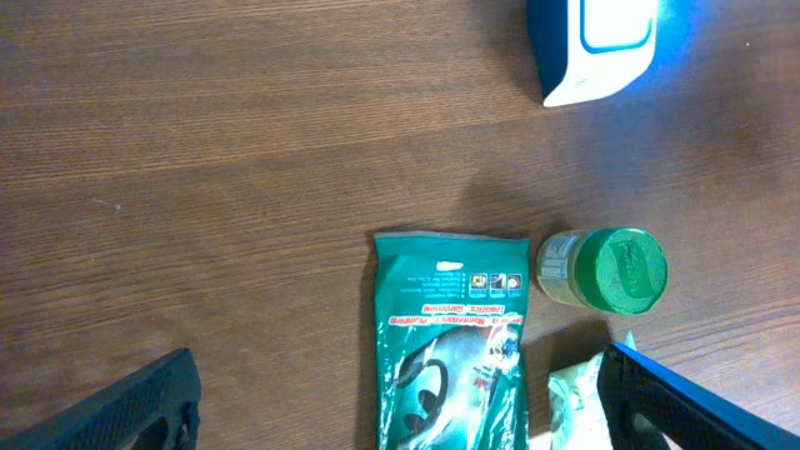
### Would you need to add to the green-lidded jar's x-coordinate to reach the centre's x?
No.

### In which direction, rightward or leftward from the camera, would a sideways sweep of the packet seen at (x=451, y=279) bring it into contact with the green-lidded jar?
Rightward.

